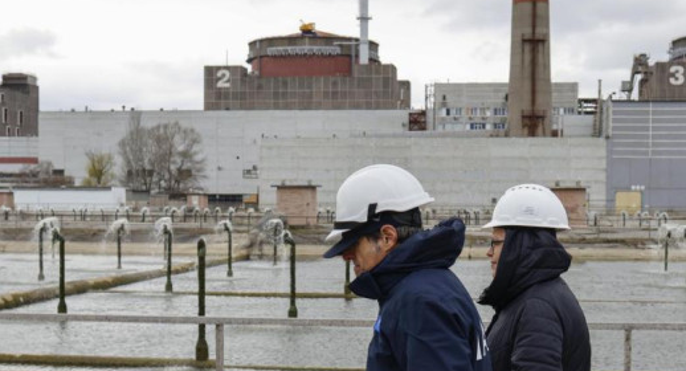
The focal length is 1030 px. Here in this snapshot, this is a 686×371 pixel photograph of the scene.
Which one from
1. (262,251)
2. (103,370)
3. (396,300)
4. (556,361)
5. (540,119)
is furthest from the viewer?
(540,119)

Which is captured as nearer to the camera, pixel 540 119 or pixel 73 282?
pixel 73 282

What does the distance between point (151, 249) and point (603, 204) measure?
4296 centimetres

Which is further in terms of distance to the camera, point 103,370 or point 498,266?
point 103,370

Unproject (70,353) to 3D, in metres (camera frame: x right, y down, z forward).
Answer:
(-4.16, 2.57, 15.97)

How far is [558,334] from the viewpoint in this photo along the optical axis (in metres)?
3.93

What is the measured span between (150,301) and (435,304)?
21078 mm

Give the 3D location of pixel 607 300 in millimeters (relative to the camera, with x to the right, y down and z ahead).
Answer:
(6179, 2680, 23686)

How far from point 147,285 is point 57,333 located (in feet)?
31.6

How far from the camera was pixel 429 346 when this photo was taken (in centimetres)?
315

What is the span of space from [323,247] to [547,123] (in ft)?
116

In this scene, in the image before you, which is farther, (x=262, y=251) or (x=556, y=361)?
(x=262, y=251)

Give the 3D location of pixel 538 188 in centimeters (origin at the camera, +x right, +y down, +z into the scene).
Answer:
(83, 1, 435)

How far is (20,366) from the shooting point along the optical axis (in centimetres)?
1340

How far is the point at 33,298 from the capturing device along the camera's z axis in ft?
76.5

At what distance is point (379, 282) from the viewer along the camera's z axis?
3.37 metres

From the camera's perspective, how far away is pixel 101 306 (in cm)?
2234

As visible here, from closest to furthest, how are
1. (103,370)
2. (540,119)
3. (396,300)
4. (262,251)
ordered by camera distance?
(396,300) < (103,370) < (262,251) < (540,119)

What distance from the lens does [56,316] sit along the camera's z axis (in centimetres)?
772

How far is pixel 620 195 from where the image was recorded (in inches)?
2989

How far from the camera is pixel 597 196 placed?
251ft

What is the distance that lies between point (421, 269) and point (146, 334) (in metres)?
15.2

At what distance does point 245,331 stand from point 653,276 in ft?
59.9
